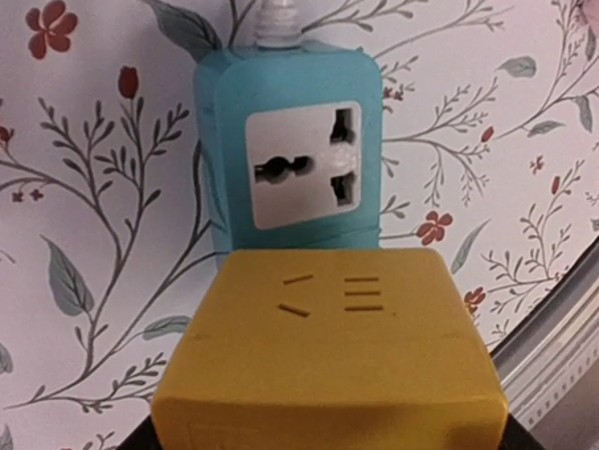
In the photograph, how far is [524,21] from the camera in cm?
16.8

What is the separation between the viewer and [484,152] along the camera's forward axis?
0.189 meters

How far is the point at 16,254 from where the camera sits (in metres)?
0.132

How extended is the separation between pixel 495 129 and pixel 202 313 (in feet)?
0.511

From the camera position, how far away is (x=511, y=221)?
0.711 feet

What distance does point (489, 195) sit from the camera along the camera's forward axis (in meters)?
0.202

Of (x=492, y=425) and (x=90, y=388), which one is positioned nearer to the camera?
(x=492, y=425)

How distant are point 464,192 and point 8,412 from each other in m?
0.224

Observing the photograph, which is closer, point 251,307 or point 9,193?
point 251,307

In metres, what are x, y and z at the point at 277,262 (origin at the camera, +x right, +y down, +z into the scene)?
(-0.006, 0.009, 0.111)

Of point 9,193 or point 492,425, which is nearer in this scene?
point 492,425

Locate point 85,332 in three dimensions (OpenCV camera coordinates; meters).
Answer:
(-0.080, 0.041, 0.154)

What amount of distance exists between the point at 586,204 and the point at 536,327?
0.099 meters

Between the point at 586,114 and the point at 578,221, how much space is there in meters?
0.072

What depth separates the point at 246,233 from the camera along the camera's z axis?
127mm

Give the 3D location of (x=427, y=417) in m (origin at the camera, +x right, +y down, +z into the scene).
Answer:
(0.019, 0.030, 0.064)

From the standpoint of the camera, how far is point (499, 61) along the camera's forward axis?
0.563 ft

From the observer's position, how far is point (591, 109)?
209mm

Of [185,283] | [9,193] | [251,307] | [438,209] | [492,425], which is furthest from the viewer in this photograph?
[438,209]

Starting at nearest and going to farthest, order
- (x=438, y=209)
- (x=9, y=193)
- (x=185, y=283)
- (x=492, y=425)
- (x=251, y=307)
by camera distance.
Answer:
(x=492, y=425) < (x=251, y=307) < (x=9, y=193) < (x=185, y=283) < (x=438, y=209)

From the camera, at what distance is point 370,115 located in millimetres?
125

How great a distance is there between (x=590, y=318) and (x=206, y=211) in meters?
0.323

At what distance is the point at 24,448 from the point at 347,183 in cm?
18.5
